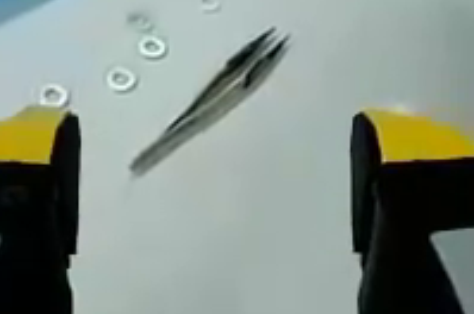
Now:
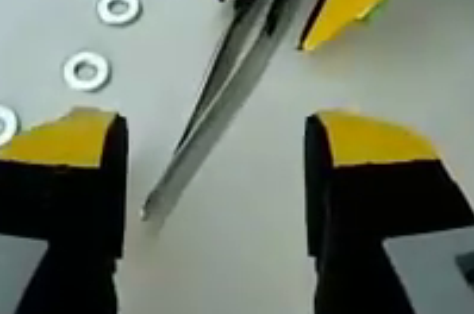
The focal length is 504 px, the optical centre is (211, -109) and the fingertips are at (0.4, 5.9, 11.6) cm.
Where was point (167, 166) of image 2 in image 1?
[153, 142]
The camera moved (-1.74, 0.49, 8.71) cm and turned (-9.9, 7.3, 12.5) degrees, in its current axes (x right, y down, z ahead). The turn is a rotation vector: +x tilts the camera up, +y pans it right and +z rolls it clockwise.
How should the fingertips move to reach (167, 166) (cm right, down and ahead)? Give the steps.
In image 1: (153, 142)
Lens distortion: too large to triangulate
Depth by eye ~ 12.4 cm
Right of the camera ~ -1.2 cm
Down from the camera ~ 7.6 cm
From the fingertips = (right, down, depth) - fingertips = (-1.2, 7.6, 12.4) - (0.4, 5.9, 11.6) = (-1.6, 1.7, 0.8) cm
Between the fingers? maybe
